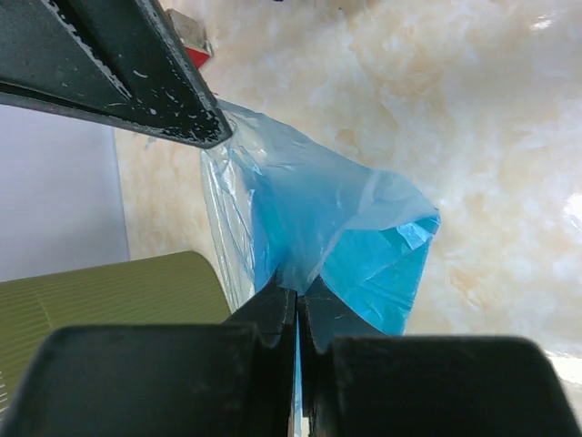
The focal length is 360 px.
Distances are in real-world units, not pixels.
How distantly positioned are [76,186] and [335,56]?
18.75 inches

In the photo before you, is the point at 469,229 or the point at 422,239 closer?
the point at 469,229

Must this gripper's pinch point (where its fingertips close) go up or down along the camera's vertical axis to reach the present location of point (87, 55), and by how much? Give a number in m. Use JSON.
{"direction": "up", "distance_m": 0.069}

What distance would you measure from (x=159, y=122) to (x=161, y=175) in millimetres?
420

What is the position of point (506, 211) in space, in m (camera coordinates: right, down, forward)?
(0.158, -0.006, 0.263)

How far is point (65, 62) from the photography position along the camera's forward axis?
0.350 feet

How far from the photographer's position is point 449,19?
0.267 m

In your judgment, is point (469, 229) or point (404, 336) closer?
point (404, 336)

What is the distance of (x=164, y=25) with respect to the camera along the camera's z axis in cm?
10.6

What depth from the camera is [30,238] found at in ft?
1.726

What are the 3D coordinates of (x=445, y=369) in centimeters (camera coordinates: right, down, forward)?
(1.3, 1.3, 3.2)

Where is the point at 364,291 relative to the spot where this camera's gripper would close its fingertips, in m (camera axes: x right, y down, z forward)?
(0.065, 0.051, 0.193)

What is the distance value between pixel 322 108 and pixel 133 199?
376mm

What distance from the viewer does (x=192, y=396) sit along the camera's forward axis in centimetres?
3.0

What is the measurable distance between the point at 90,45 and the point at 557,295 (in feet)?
1.009

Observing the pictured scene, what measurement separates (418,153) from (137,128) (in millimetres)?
234

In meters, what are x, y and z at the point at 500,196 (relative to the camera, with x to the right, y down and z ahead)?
(0.153, -0.017, 0.264)

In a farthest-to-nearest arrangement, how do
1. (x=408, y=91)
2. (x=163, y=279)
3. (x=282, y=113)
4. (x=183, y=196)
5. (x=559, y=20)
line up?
(x=183, y=196), (x=163, y=279), (x=282, y=113), (x=408, y=91), (x=559, y=20)

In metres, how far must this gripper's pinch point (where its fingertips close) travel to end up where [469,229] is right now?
0.190

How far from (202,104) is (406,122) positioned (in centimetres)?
21.7

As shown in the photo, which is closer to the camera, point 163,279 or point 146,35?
point 146,35

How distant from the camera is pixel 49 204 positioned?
1.786 ft

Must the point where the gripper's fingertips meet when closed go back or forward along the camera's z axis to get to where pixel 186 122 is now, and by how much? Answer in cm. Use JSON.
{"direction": "back", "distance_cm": 2.1}

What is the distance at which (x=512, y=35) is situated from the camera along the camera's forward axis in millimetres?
245

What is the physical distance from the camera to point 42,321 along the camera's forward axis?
305 mm

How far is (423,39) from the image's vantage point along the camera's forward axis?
11.03 inches

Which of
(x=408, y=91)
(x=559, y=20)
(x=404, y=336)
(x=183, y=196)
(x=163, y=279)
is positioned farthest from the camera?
(x=183, y=196)
